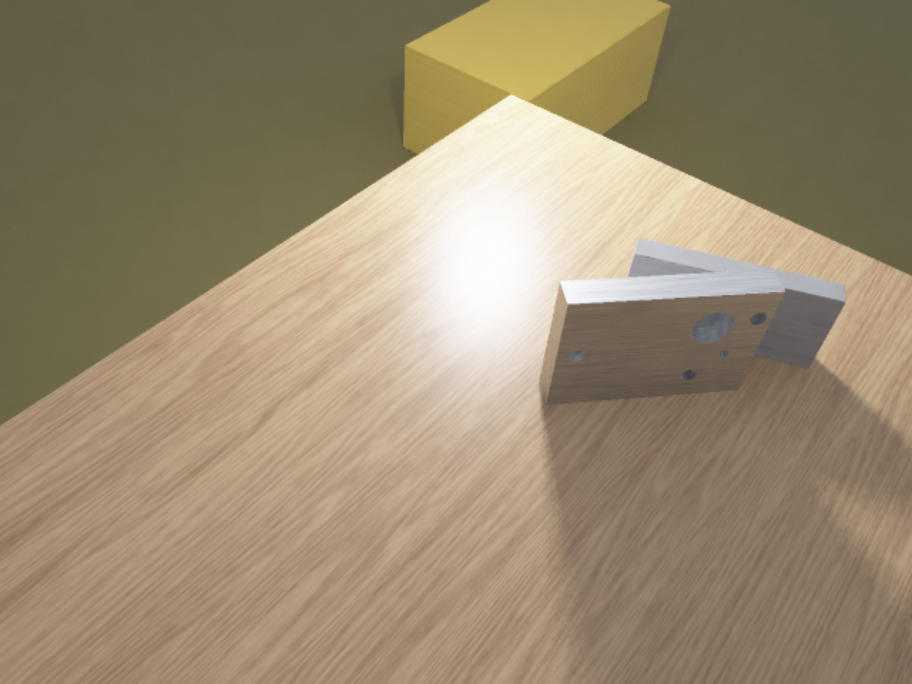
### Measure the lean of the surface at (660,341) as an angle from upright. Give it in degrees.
0°.

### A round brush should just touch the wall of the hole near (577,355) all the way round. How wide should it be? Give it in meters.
0.014 m.

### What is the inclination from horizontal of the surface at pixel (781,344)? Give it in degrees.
90°.

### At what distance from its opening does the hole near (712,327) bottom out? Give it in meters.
0.019 m.

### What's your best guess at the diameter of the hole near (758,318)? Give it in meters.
0.016 m.

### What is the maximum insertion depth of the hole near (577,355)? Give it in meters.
0.007 m.

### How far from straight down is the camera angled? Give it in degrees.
43°.

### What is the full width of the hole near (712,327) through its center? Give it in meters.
0.039 m.

